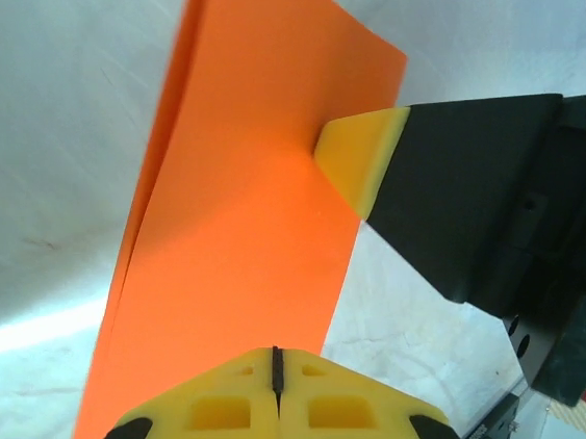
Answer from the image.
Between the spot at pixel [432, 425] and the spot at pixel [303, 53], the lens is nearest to the spot at pixel [432, 425].
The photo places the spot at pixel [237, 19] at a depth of 0.116 m.
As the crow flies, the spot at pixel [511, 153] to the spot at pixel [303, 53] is 0.071 m.
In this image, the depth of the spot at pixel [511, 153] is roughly 0.107 m.
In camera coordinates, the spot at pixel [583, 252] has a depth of 0.102 m.
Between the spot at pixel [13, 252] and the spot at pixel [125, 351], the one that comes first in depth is the spot at pixel [13, 252].
